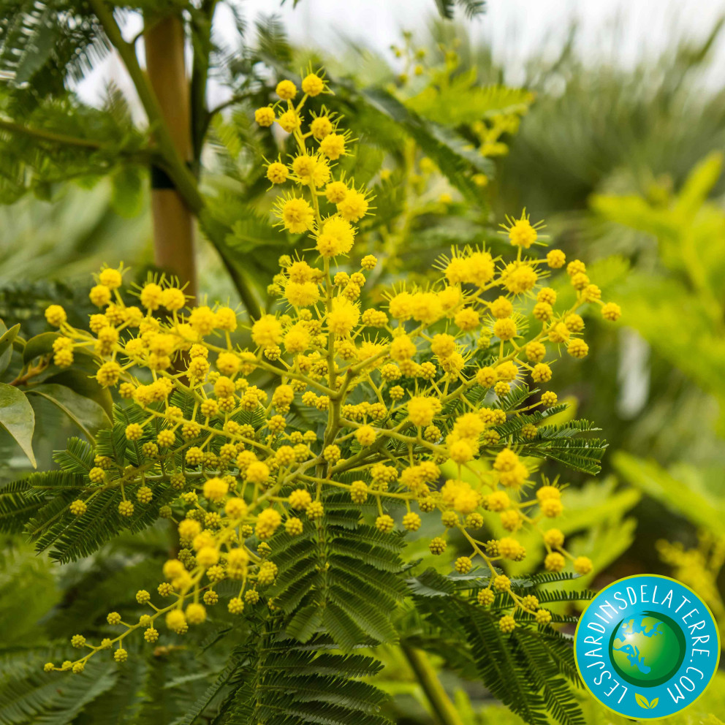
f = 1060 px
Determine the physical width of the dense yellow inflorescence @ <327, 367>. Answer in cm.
13.7
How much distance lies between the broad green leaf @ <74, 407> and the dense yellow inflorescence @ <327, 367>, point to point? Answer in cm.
7.4
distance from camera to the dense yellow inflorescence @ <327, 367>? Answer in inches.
10.2
